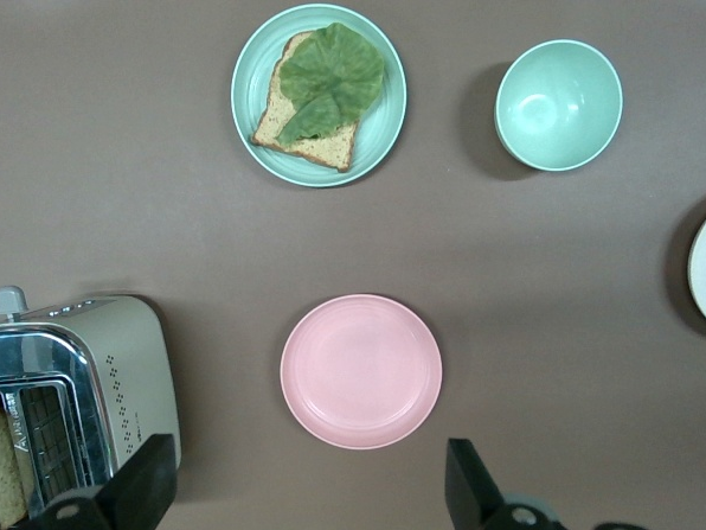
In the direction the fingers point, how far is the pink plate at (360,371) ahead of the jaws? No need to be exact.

41 centimetres.

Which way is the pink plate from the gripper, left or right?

Right.

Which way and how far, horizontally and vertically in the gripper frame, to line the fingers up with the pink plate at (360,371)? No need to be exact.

4 centimetres right and 8 centimetres down.

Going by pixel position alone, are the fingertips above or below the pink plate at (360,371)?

Below.

